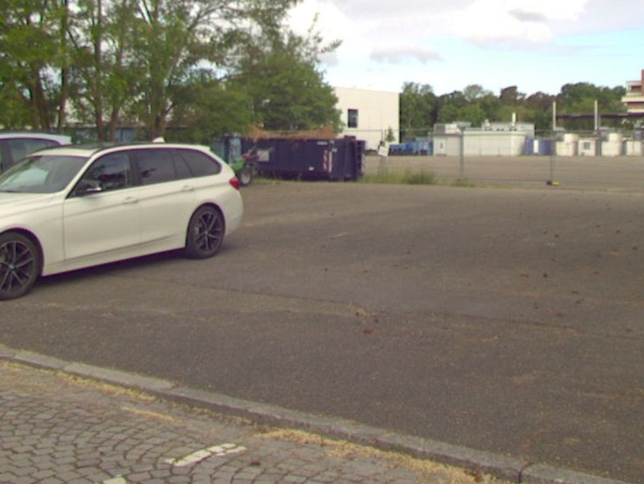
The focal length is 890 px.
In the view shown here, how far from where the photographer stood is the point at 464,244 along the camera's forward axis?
1199cm

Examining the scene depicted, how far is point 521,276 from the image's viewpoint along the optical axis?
9.59 m

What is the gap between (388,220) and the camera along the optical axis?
49.8 ft

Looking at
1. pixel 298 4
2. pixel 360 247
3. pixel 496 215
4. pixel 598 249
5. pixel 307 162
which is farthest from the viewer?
pixel 307 162

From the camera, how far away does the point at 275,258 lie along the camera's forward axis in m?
11.1

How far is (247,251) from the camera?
38.7 feet

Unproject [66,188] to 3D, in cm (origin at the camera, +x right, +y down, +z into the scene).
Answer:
(-266, -55, 929)

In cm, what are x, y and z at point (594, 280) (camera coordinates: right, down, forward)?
(279, 37, 923)

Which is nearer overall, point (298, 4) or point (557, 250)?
point (557, 250)

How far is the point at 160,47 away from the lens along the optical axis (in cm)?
2060

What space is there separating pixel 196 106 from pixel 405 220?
10.0m

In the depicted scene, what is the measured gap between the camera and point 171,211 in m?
10.5

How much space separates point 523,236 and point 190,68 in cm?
1329

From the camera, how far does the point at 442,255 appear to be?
36.3 ft

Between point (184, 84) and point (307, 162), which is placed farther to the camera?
point (307, 162)

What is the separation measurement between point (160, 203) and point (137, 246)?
581 mm

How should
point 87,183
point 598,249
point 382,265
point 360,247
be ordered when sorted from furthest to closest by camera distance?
point 360,247, point 598,249, point 382,265, point 87,183

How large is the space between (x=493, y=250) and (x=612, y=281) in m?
2.43

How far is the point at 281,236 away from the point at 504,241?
128 inches

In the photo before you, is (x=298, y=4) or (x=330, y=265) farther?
(x=298, y=4)

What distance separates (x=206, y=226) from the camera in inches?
436

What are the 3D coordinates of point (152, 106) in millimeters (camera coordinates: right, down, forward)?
(-4536, -3491, 23490)

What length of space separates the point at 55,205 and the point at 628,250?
6.83 metres
